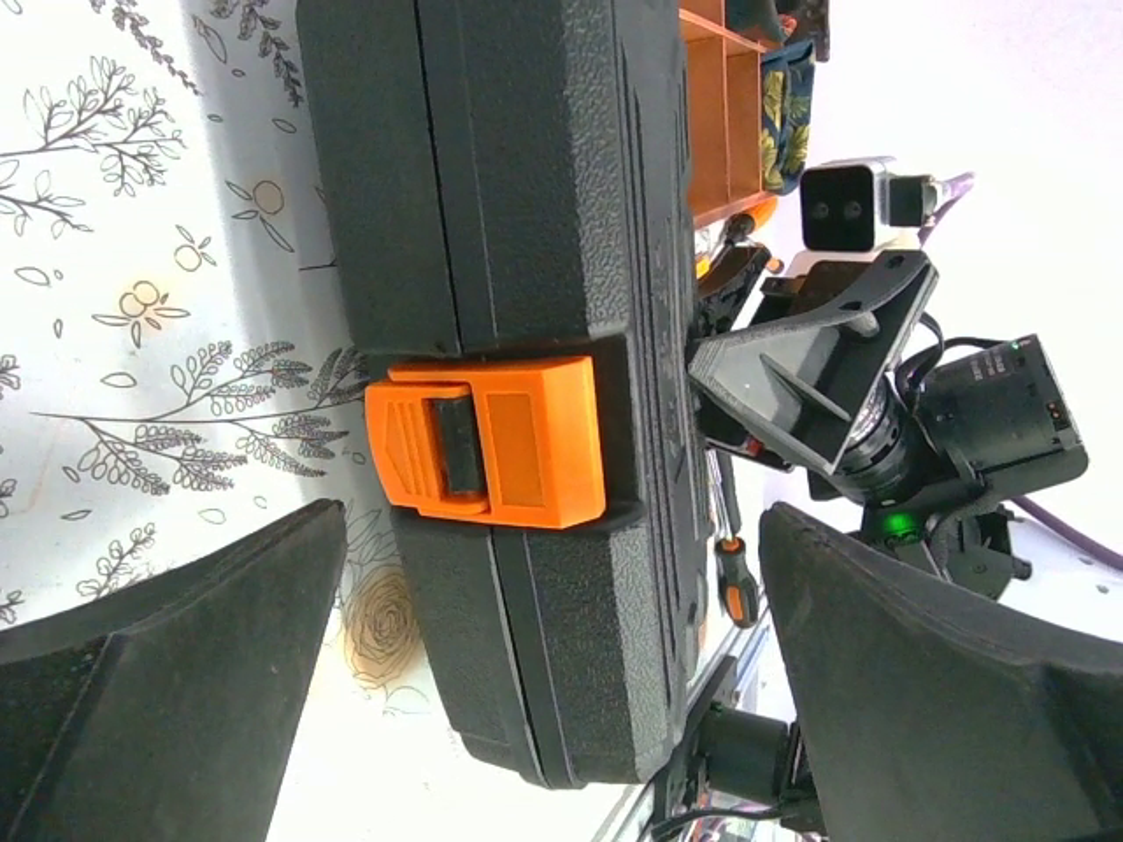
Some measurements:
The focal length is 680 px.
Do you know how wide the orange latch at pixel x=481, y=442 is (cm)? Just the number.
3.7
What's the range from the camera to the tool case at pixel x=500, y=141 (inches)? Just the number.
5.2
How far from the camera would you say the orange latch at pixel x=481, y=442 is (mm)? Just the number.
150
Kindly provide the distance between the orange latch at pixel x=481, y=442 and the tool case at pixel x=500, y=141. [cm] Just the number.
6.2
